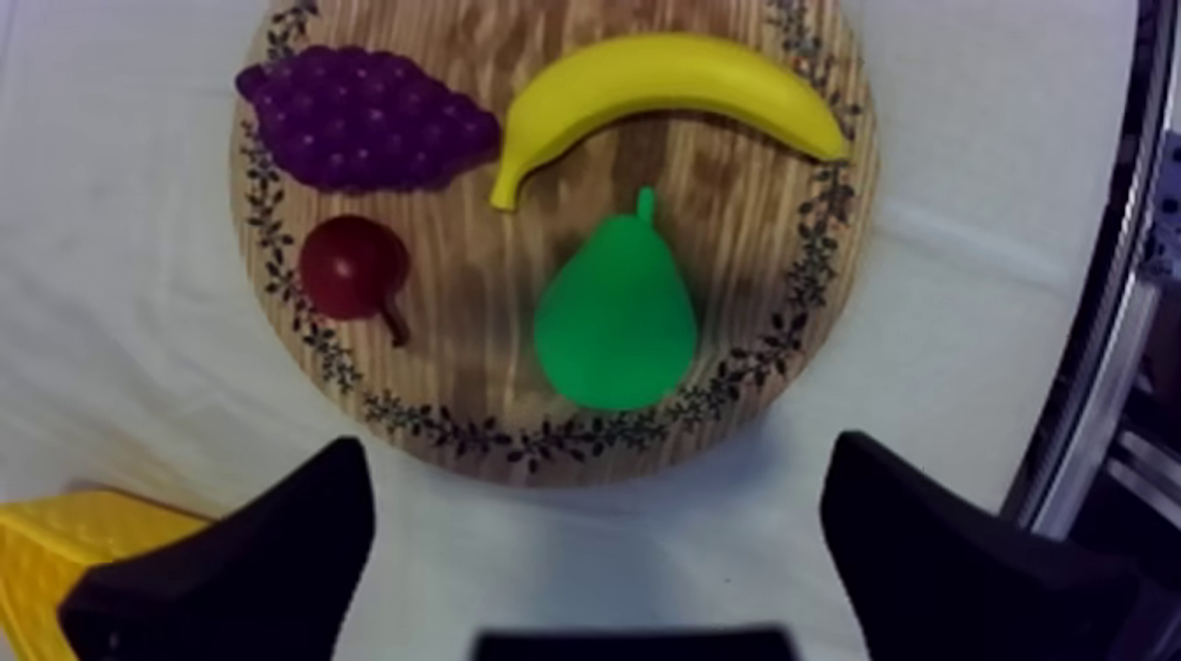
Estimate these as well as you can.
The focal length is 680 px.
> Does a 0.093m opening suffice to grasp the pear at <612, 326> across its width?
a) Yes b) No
a)
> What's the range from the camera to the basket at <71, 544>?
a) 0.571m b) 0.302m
b)
